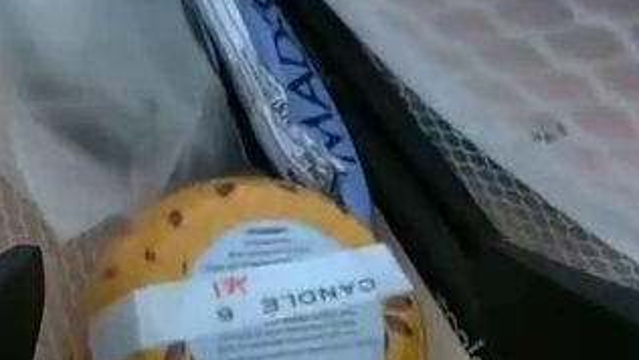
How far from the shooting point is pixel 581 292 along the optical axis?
9.2cm

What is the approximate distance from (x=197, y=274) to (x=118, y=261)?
0.01 m

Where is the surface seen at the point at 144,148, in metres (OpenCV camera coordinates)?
(-0.039, -0.007, 0.139)

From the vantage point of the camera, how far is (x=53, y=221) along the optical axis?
0.441 feet

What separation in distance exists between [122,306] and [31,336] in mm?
15

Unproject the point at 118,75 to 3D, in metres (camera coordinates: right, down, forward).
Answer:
(-0.045, -0.023, 0.142)

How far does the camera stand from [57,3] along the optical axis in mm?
144

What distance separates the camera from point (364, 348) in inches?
3.95

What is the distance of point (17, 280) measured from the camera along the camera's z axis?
3.46 inches

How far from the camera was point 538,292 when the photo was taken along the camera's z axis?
0.10m

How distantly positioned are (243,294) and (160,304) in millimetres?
12

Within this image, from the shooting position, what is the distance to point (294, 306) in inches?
3.91

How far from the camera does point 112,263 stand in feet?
0.33

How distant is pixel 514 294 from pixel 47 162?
9.7 cm

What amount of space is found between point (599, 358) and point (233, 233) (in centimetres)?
5.1

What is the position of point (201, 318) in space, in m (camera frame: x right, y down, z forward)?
(-0.018, 0.020, 0.095)

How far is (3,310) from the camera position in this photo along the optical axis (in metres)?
0.08
